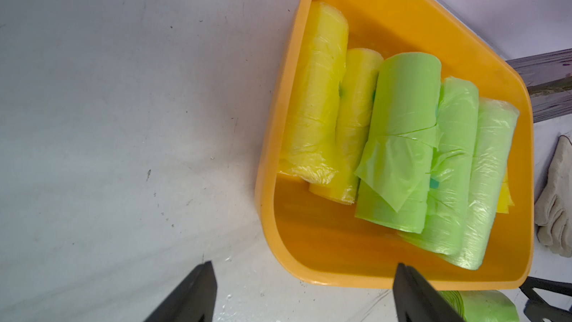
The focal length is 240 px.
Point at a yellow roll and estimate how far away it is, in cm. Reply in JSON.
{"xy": [364, 60], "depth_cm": 21.8}
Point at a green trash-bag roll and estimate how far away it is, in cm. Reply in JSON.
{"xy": [392, 170], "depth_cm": 16.7}
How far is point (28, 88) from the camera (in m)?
0.147
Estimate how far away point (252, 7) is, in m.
0.221
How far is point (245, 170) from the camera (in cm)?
20.5
